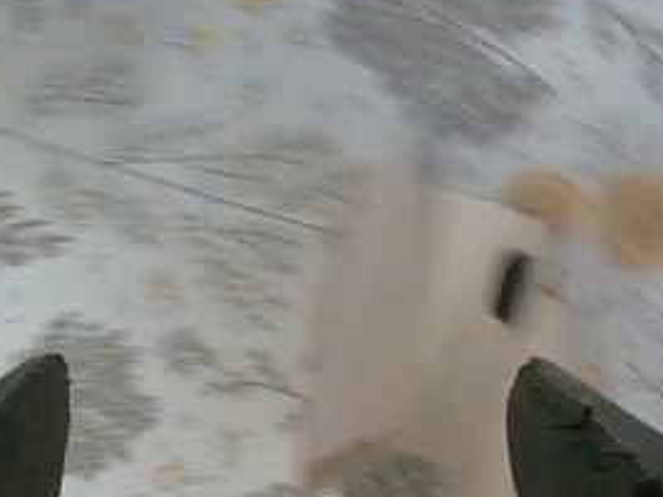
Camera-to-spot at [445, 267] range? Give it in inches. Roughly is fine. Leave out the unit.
15
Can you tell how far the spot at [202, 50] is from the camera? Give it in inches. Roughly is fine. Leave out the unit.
15
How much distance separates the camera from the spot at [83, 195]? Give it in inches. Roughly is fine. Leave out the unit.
15
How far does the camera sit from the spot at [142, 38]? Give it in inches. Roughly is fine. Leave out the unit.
15
